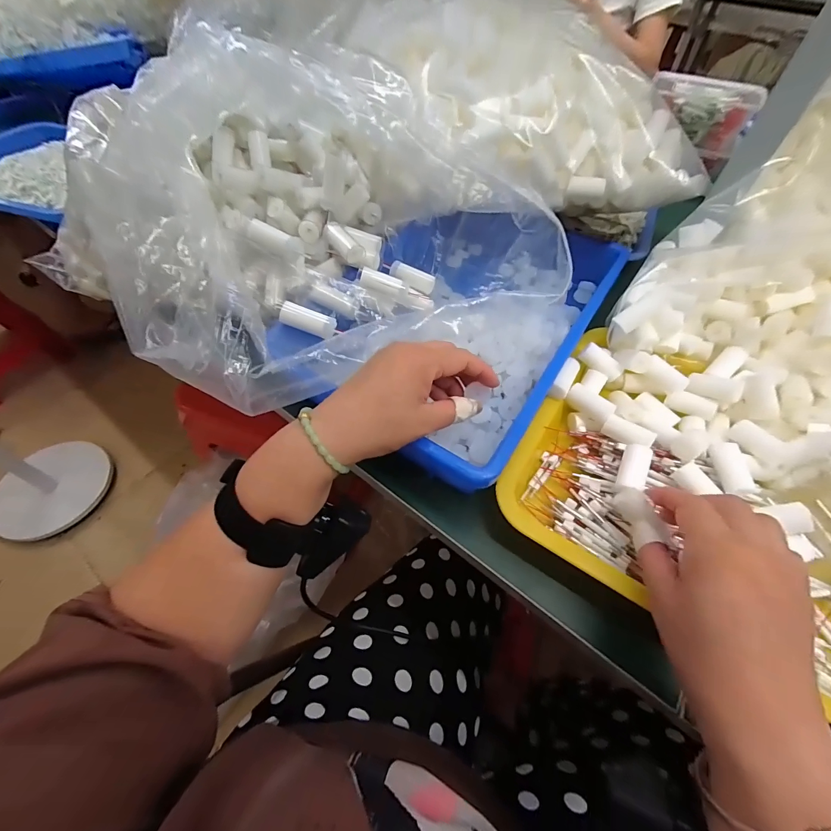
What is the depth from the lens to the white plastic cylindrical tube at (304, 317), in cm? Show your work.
Edge pixels: (279, 310), (336, 332)
Physical size across the line of sight: about 5.6 cm
Size in pixels = sqrt((336 - 279)^2 + (332 - 310)^2) = 61 px
Focal length: about 370 px
Distance = focal length * physical size / size in pixels = 370 * 5.6 / 61 = 34.0 cm
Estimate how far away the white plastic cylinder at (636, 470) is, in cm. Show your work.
Edge pixels: (639, 444), (629, 488)
Physical size across the line of sight: about 3.7 cm
Size in pixels = sqrt((639 - 629)^2 + (488 - 444)^2) = 45 px
Distance = focal length * physical size / size in pixels = 370 * 3.7 / 45 = 30.4 cm
